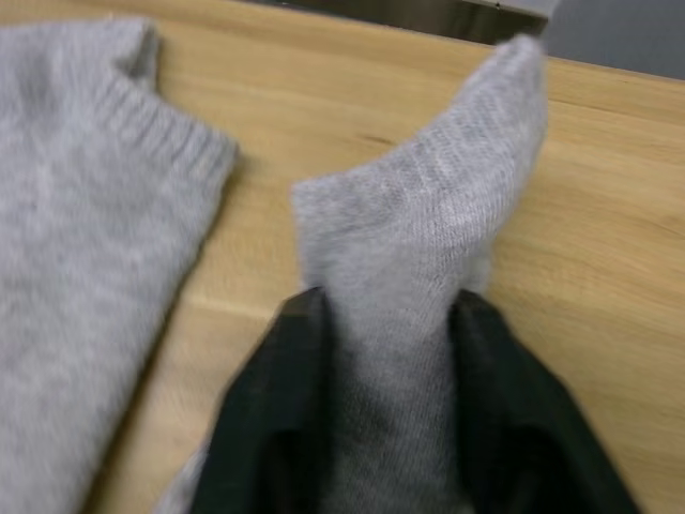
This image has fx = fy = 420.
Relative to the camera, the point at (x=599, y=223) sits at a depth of eleven centimetres.
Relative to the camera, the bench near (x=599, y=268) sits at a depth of eleven centimetres.
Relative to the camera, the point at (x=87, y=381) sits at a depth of nine centimetres.
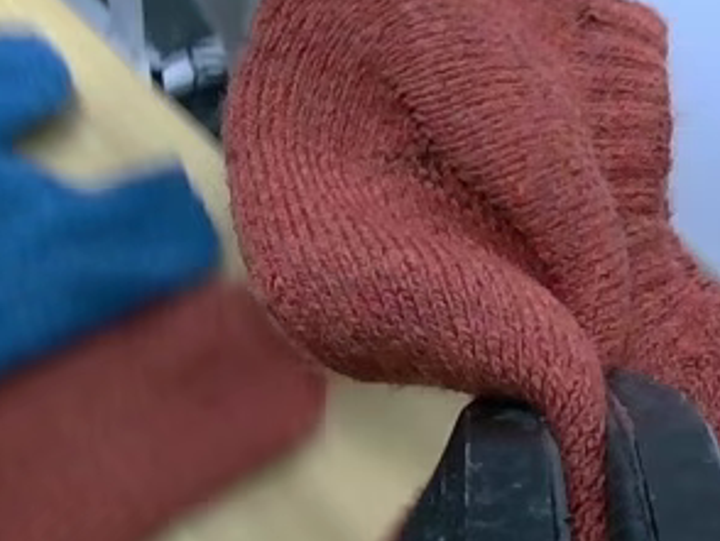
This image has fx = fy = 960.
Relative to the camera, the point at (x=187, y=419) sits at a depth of twenty-eight centimetres.
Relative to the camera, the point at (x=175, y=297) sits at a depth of thirty-one centimetres.
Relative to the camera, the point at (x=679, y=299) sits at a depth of eleven centimetres.
